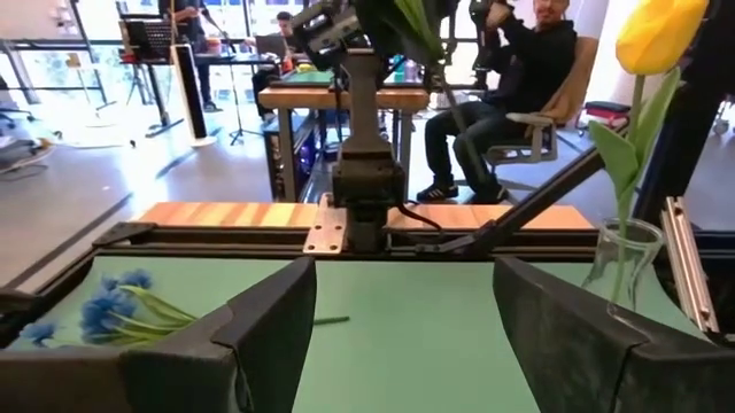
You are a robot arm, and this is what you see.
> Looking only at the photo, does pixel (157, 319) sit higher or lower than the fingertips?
In the photo, pixel (157, 319) appears lower than the fingertips.
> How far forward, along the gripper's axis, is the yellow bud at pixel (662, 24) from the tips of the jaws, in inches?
4.1 inches ahead.
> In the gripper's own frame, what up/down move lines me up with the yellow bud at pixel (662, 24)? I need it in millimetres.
Move the gripper 79 millimetres up.
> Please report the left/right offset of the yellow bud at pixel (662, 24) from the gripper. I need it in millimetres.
Probably 132 millimetres right.
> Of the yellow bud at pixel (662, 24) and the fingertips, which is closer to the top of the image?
The yellow bud at pixel (662, 24) is nearer the top of the image than the fingertips.
